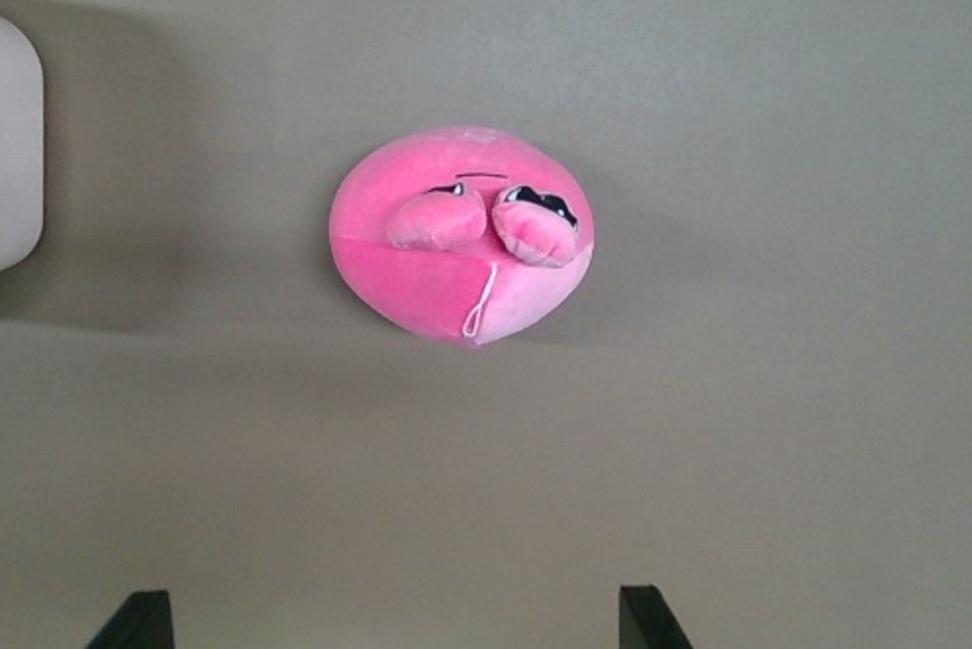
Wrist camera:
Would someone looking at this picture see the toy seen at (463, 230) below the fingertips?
no
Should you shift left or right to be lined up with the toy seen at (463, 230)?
right
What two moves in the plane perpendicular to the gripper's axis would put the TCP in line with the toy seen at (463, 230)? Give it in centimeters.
2.2 to the right / 8.2 up
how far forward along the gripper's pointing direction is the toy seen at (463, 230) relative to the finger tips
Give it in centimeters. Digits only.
27.6
